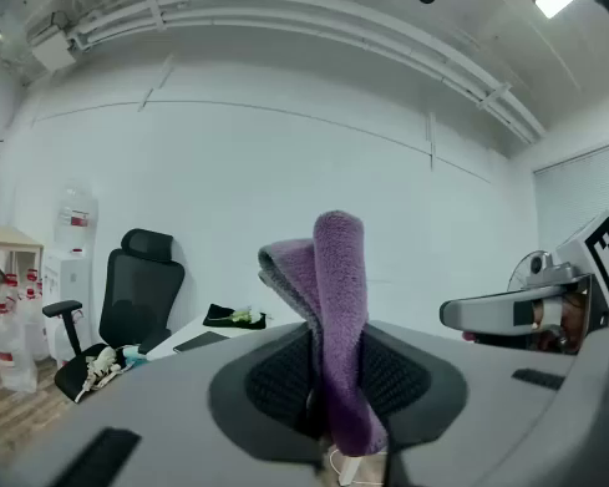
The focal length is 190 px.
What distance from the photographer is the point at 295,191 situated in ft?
3.877

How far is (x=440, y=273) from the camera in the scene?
4.083ft

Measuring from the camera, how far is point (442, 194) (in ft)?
4.179

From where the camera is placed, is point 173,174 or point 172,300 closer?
point 172,300

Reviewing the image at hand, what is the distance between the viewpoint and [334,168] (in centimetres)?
120.7

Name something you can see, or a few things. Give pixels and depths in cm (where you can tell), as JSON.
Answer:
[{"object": "notebook", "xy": [202, 341]}, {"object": "cloth", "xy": [338, 299], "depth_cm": 8.5}]

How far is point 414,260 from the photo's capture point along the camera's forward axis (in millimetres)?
1228

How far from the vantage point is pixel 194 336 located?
73.3 cm

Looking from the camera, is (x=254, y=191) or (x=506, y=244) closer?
(x=254, y=191)

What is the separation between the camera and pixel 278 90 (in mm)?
1200

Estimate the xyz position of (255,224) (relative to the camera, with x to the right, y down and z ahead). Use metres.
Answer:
(-0.300, -0.113, 1.154)

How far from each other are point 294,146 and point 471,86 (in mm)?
1637

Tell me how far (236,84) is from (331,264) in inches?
68.87

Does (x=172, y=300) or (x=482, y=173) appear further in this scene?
(x=482, y=173)

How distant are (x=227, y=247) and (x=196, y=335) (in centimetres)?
54.3

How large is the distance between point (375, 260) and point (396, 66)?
6.534 ft

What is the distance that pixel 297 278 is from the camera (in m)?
0.097

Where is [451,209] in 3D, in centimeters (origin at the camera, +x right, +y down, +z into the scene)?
(122.9, -27.6, 127.6)
